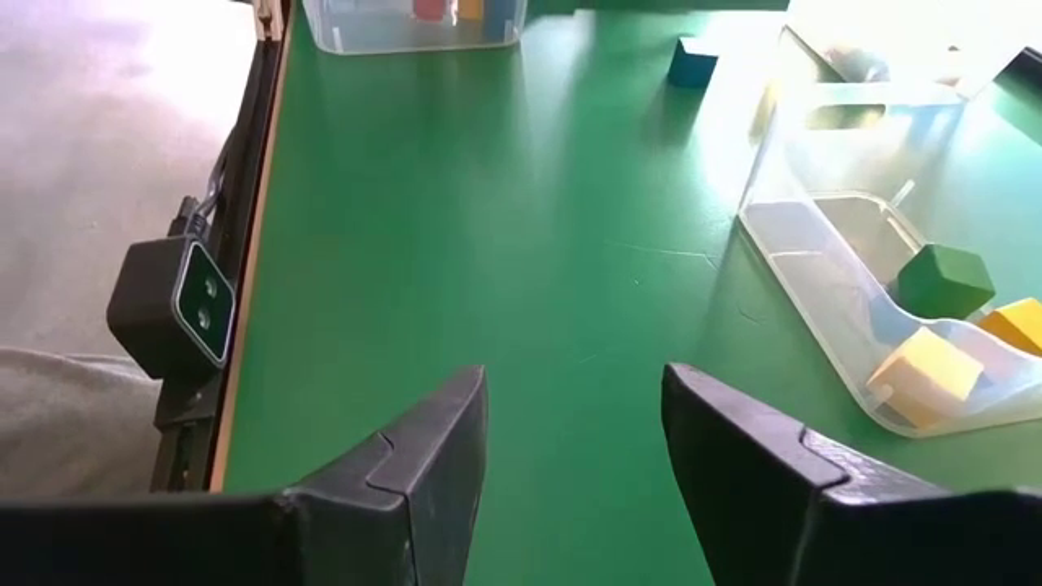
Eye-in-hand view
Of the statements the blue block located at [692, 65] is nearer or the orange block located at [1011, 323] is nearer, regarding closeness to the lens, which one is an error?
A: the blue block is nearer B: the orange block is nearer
A: the blue block is nearer
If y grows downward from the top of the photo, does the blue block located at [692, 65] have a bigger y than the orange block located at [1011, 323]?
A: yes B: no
B: no
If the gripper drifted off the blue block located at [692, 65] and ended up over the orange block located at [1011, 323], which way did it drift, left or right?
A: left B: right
B: right
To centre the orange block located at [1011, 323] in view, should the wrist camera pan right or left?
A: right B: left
A: right
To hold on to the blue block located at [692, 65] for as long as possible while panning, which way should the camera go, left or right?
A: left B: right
B: right
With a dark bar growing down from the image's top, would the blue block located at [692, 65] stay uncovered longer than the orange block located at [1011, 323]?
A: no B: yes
A: no
